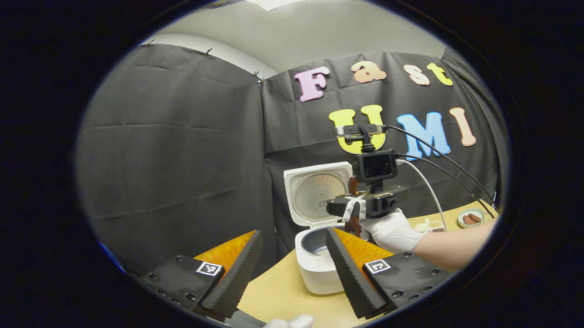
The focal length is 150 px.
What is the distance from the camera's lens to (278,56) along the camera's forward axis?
6.290 ft

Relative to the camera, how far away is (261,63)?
2.006m

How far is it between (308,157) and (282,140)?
254mm

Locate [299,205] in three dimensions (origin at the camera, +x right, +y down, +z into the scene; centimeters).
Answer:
(3.2, 17.6, 55.0)

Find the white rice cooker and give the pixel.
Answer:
(319, 273)

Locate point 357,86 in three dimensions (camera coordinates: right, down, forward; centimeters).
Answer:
(47.7, -64.9, 83.4)

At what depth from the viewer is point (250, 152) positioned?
101.0cm

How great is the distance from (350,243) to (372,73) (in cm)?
121.8

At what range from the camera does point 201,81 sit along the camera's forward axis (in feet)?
2.255

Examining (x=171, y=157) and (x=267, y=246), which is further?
(x=267, y=246)

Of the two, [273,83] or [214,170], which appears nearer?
[214,170]

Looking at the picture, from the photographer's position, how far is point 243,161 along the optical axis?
951 mm

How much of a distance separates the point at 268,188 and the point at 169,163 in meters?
0.731

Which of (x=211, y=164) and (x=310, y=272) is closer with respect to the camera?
(x=310, y=272)

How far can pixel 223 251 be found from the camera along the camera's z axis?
0.298ft

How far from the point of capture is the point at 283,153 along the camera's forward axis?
109.0cm

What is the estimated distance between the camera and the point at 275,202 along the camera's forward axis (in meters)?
1.103

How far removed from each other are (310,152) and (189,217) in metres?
0.893
